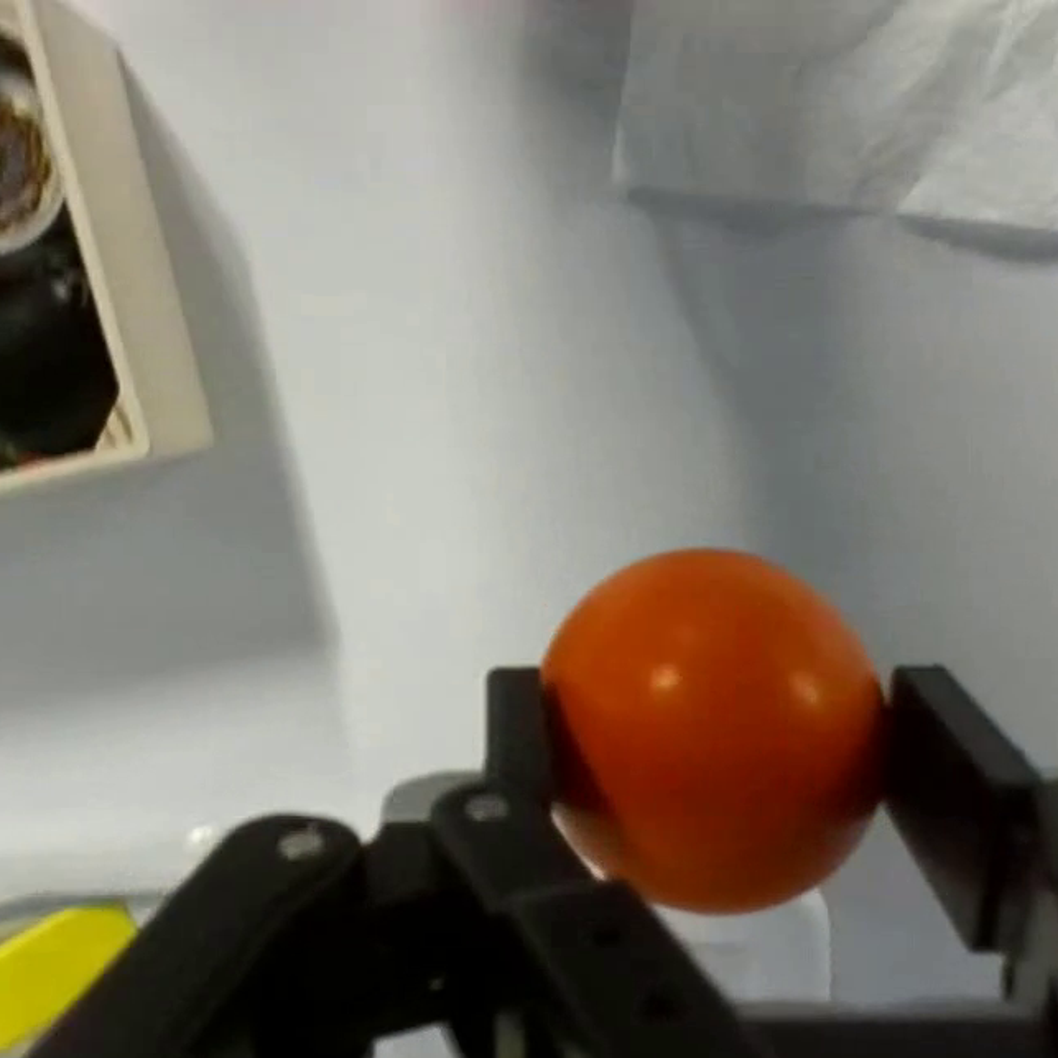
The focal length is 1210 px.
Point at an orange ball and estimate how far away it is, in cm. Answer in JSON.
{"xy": [714, 701], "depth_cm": 15.0}
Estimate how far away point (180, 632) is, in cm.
41.6
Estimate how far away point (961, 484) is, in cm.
38.8
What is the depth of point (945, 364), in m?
0.38
